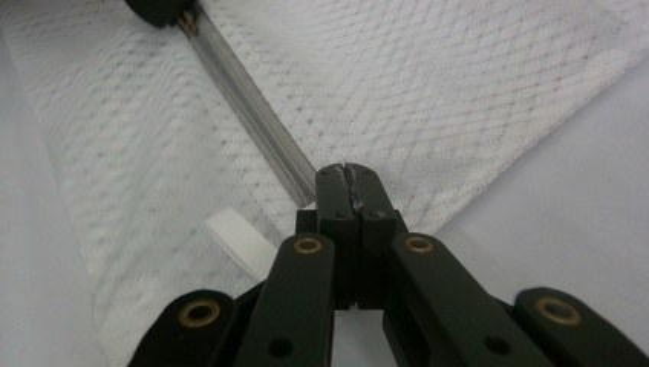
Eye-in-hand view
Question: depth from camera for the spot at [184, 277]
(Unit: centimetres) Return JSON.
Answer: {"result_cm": 9.4}

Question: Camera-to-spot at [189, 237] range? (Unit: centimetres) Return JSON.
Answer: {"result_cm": 9.9}

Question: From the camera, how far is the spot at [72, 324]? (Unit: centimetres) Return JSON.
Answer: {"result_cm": 11.3}

